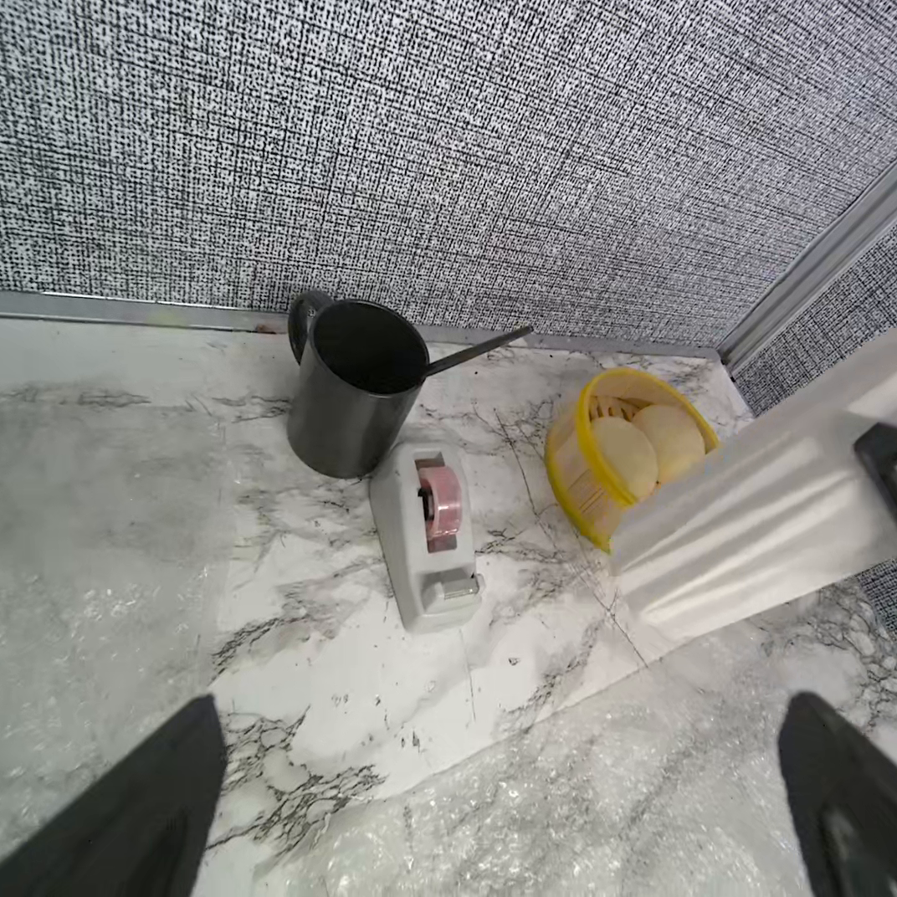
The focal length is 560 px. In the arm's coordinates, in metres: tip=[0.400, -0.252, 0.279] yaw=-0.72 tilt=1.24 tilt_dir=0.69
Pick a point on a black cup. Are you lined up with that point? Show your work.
Black cup: at (359, 347)
Spot straight below the gripper: (249, 866)
Offset right in the picture ≈ -0.008 m (as if seen from straight overhead; perspective puts the point's pixel right of the landing spot)
Offset up in the picture ≈ 0.268 m
Picture right, in the arm's axes = (cos(yaw), sin(yaw)) = (cos(-0.72), sin(-0.72)) = (0.752, -0.659)
Picture up, in the arm's axes = (-sin(yaw), cos(yaw)) = (0.659, 0.752)
Move = offset right · picture right + offset up · picture up = -0.008 · (0.752, -0.659) + 0.268 · (0.659, 0.752) = (0.171, 0.207) m
Goal = tip + move = (0.400, -0.252) + (0.171, 0.207) = (0.571, -0.045) m
Length of the move = √(0.171² + 0.207²) = 0.268 m
Lined up (within 0.02 m)? 0.268 ≥ 0.02, so no
